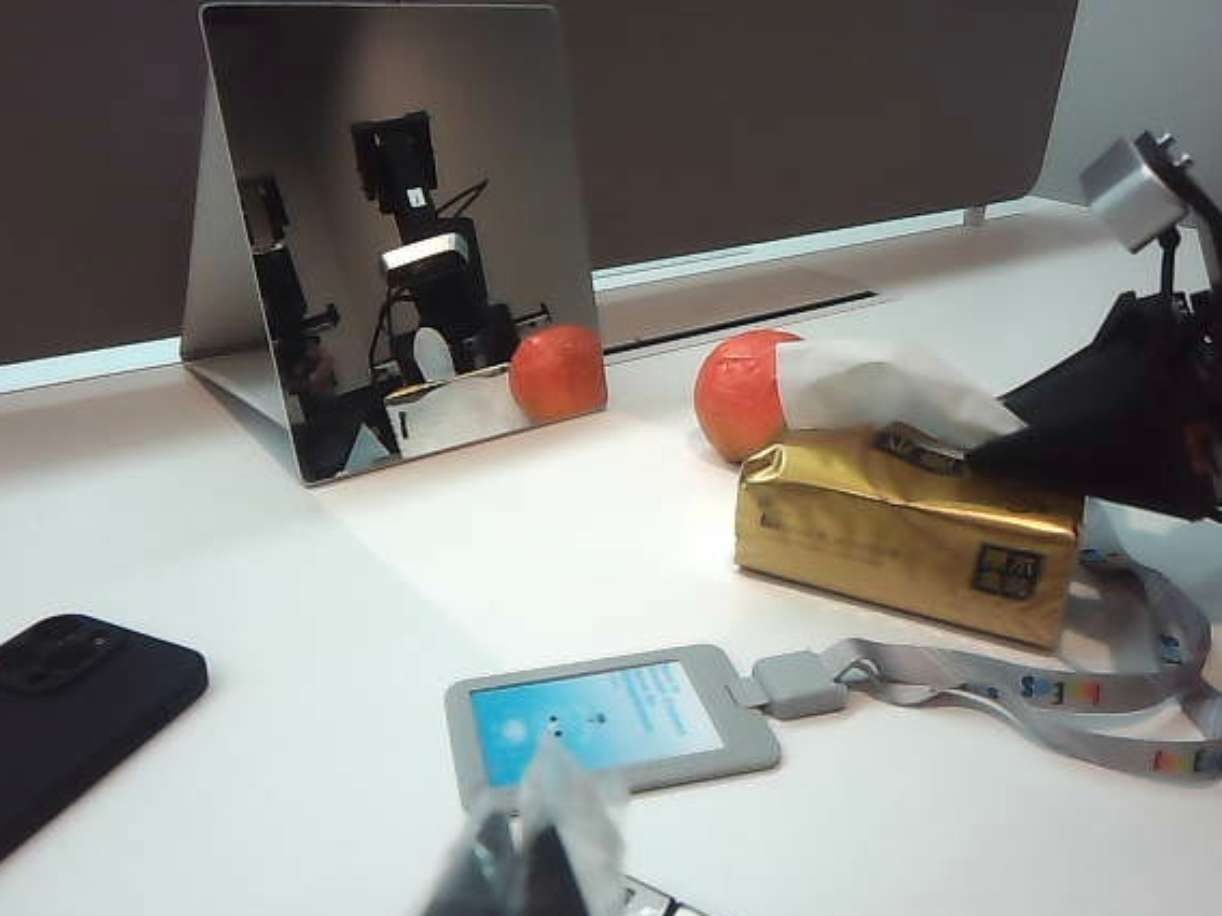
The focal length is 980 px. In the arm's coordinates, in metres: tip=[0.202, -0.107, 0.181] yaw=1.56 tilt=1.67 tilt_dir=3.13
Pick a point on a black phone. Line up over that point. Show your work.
Black phone: pixel (39, 718)
Spot straight below the gripper: below the image
Gap right in the image: about -0.190 m
Gap up in the image: about 0.197 m
Image right, in the arm's axes = (cos(yaw), sin(yaw)) = (cos(1.56), sin(1.56)) = (0.011, 1.000)
Image up, in the arm's axes = (-sin(yaw), cos(yaw)) = (-1.000, 0.011)
Move = gap right * image right + gap up * image up = -0.190 * (0.011, 1.000) + 0.197 * (-1.000, 0.011) = (-0.199, -0.188) m
Target = tip + move = (0.202, -0.107) + (-0.199, -0.188) = (0.003, -0.295) m
Distance to move = sqrt((-0.199)^2 + (-0.188)^2) = 0.274 m
Lined up before the move (within 0.02 m)? 0.274 >= 0.02, so no
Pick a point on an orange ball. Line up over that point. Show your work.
Orange ball: pixel (738, 408)
Spot straight below the gripper: below the image
Gap right in the image: about 0.068 m
Gap up in the image: about 0.410 m
Image right, in the arm's axes = (cos(yaw), sin(yaw)) = (cos(1.56), sin(1.56)) = (0.011, 1.000)
Image up, in the arm's axes = (-sin(yaw), cos(yaw)) = (-1.000, 0.011)
Move = gap right * image right + gap up * image up = 0.068 * (0.011, 1.000) + 0.410 * (-1.000, 0.011) = (-0.409, 0.073) m
Target = tip + move = (0.202, -0.107) + (-0.409, 0.073) = (-0.207, -0.034) m
Distance to move = sqrt((-0.409)^2 + 0.073^2) = 0.415 m
Lined up before the move (within 0.02 m)? 0.415 >= 0.02, so no
